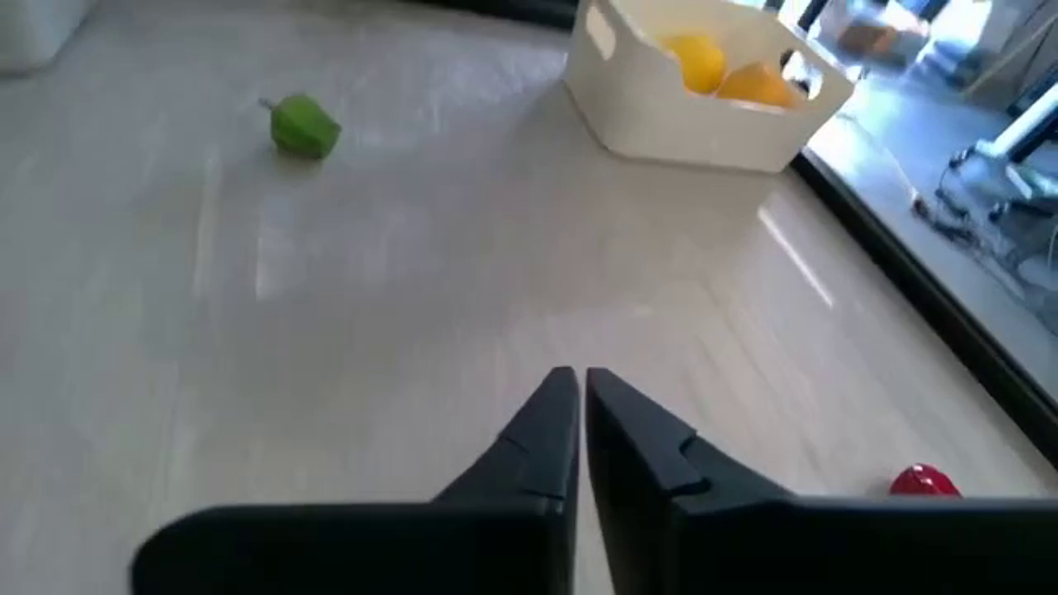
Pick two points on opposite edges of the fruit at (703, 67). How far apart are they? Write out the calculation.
Actual size ≈ 5.0 cm
Edge pixels: (685, 35), (715, 88)
Size in pixels = √((715 - 685)² + (88 - 35)²) = 61 px
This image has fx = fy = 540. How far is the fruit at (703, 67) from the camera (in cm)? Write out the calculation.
Depth = focal length · actual size / size in pixels = 540 · 5.0 / 61 = 44.3 cm
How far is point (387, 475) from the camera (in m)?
0.191
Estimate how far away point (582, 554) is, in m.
0.193
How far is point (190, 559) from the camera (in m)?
0.034
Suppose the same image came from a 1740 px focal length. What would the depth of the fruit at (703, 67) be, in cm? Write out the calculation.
Depth = focal length · actual size / size in pixels = 1740 · 5.0 / 61 = 142.6 cm
